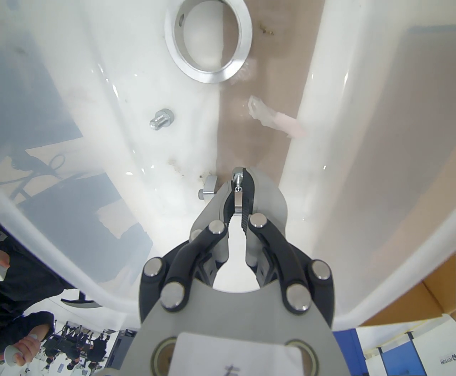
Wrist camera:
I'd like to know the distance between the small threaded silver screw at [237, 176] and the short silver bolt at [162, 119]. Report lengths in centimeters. 7.0 cm.
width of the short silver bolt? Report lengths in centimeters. 1.3 cm.
